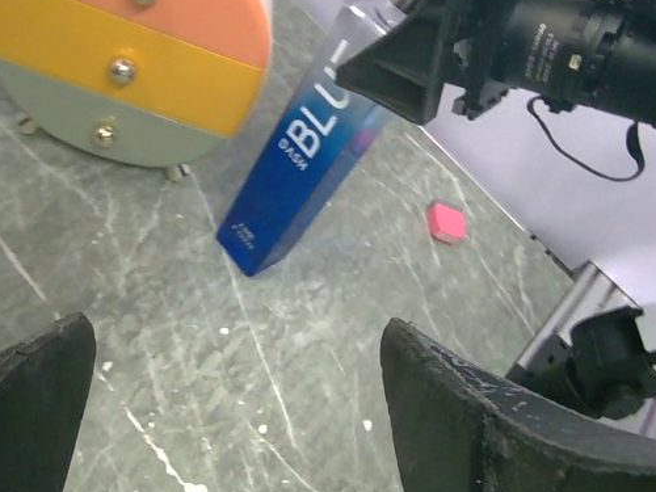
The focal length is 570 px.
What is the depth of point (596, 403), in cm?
51.9
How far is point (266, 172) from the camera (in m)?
0.496
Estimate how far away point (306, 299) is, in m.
0.581
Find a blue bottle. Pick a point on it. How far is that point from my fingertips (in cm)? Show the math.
Where the fingertips would meet: pixel (235, 324), depth ≈ 14.9 cm
Blue bottle: pixel (331, 122), depth ≈ 42.7 cm
Forward = object depth − fingertip depth = 42.7 − 14.9 = 27.8 cm
Right of the fingertips ≈ 6.1 cm
Down from the fingertips ≈ -12.0 cm
Distance = √(forward² + right² + down²) = √(27.8² + 6.1² + (-12.0)²) = 30.9 cm
